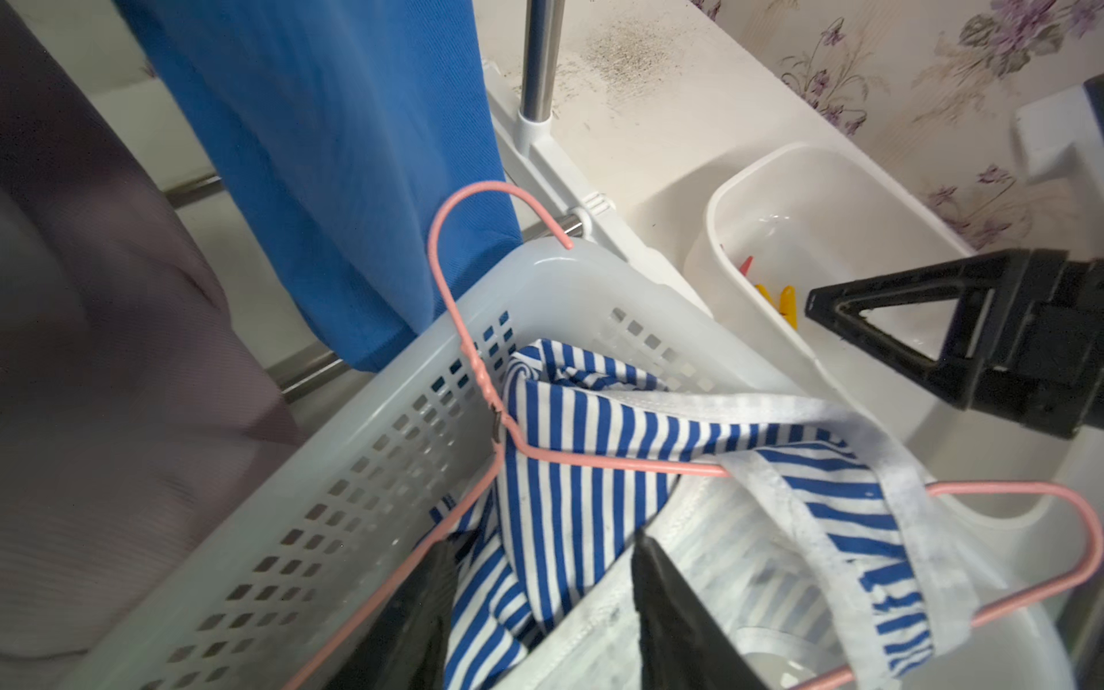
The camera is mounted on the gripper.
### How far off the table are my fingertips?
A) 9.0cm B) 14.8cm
B

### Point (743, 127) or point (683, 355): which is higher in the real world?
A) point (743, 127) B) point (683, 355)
B

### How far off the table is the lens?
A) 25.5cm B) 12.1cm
A

